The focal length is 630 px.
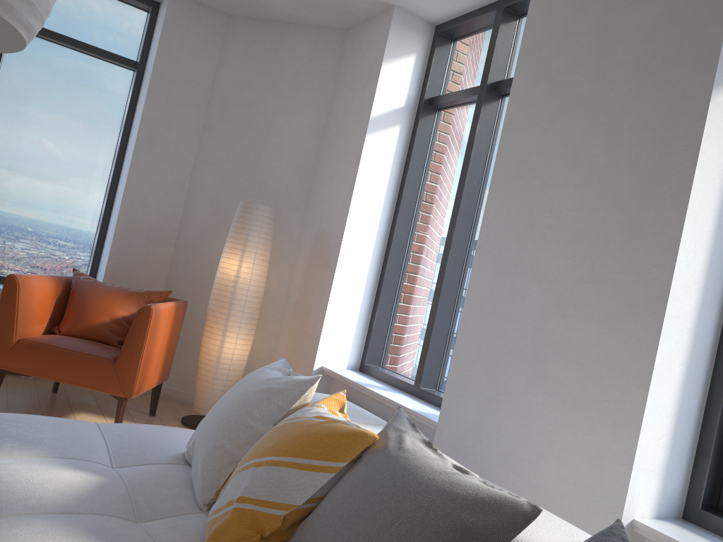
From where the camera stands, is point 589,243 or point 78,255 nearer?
point 589,243

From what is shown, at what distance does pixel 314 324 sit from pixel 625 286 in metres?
2.31

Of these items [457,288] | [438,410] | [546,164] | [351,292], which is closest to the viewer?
[546,164]

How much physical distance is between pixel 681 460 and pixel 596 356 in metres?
0.45

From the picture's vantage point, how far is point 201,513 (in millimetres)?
1784

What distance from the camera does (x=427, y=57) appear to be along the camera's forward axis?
4249 mm

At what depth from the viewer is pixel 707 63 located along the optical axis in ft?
6.95

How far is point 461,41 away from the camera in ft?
13.7

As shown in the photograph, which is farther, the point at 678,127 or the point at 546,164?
the point at 546,164

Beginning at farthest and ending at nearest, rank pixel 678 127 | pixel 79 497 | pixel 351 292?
1. pixel 351 292
2. pixel 678 127
3. pixel 79 497

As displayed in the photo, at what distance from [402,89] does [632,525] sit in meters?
3.00

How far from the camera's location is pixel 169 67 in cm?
470

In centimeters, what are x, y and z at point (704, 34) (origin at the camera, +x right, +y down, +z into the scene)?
(118, -81, 215)

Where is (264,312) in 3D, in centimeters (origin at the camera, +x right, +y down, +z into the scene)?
(-72, 31, 463)

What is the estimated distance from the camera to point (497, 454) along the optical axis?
2560 mm

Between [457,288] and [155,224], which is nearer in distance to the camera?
[457,288]

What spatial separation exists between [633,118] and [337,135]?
8.01ft

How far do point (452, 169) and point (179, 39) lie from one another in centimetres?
236

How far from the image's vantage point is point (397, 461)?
1.40 metres

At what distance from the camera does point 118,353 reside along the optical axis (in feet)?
12.1

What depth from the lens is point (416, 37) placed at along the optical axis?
4191mm

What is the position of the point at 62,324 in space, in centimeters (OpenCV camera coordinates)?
(-183, 33, 384)

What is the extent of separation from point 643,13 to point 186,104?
11.2 feet
